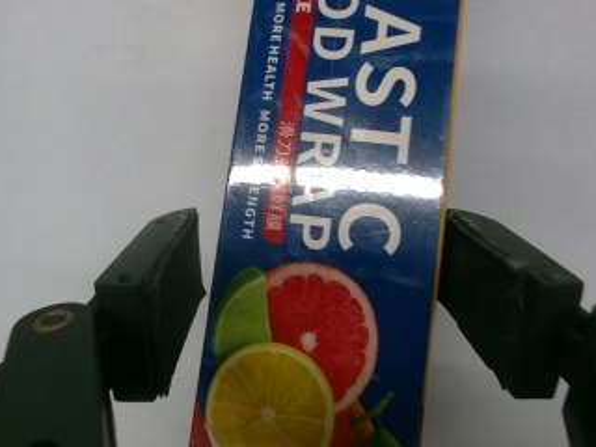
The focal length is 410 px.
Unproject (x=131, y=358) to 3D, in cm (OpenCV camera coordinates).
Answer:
(-2.9, 2.3, 7.0)

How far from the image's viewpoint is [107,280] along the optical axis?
0.067 metres

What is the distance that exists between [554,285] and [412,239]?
3.2cm

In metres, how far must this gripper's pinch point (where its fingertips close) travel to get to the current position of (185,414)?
0.084

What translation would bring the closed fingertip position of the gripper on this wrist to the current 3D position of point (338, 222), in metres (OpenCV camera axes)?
(0.001, -0.007, -0.018)

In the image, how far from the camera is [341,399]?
8.9 centimetres

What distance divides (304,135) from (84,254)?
10.5 centimetres

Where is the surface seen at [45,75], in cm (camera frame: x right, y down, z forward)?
(-10.2, -6.0, 16.3)

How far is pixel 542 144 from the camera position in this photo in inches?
5.52

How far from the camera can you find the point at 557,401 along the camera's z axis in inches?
5.17

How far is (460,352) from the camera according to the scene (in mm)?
136

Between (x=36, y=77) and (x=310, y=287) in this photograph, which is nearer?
(x=310, y=287)

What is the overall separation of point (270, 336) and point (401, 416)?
0.033m

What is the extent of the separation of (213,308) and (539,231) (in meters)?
0.112

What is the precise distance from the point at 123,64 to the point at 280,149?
0.100m

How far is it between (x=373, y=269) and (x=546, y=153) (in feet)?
0.299

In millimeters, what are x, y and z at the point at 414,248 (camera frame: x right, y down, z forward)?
(26, 6, 92)

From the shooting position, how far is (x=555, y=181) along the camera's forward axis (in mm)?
139

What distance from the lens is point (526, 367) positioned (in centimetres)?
6.9

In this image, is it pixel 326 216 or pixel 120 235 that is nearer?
pixel 326 216

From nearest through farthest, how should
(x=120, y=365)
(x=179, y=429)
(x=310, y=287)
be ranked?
1. (x=120, y=365)
2. (x=310, y=287)
3. (x=179, y=429)

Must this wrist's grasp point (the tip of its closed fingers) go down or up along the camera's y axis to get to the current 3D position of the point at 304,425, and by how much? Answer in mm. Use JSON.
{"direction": "down", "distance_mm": 38}

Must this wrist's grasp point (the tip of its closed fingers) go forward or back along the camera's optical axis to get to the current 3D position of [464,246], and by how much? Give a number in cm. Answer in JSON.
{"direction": "back", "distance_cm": 3.0}

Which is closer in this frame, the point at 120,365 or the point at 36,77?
the point at 120,365

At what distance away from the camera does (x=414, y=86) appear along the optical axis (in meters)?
0.096

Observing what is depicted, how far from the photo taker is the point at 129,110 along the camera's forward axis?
157 millimetres

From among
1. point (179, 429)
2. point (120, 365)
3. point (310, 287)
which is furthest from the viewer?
point (179, 429)
